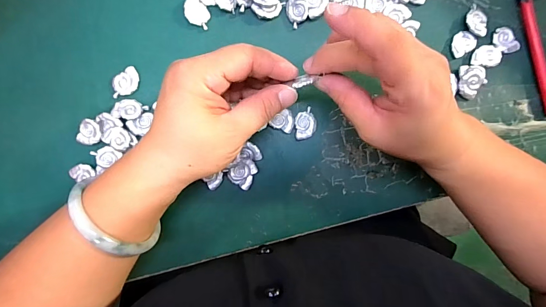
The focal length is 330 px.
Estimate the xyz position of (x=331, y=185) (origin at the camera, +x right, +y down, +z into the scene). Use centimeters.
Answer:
(5.1, 2.8, 29.2)

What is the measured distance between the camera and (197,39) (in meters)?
0.284

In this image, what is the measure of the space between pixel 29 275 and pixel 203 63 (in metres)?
0.180

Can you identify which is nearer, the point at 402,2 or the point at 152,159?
the point at 152,159

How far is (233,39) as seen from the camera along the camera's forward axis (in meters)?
0.288

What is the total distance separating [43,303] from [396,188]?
0.277 metres

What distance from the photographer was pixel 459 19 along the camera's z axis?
0.290 metres

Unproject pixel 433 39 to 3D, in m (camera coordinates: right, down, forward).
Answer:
(0.139, -0.098, 0.288)

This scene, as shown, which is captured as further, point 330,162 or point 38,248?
point 330,162

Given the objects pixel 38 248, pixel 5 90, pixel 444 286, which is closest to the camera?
pixel 444 286

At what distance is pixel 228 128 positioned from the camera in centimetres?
20.9

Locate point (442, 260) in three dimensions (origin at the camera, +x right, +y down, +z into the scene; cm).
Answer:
(11.2, 7.1, 22.1)

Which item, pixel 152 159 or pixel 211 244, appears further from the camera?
pixel 211 244

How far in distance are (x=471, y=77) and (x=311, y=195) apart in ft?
0.554

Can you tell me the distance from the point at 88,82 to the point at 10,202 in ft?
0.398

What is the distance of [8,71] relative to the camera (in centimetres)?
28.0

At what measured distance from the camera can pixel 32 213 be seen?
0.933ft

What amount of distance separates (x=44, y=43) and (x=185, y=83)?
171 millimetres

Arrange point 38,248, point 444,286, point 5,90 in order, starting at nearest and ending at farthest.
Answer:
point 444,286 → point 38,248 → point 5,90

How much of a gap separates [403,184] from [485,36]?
145 mm

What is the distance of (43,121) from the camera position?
0.924 ft

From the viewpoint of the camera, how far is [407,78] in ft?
0.601

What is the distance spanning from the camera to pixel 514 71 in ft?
0.961
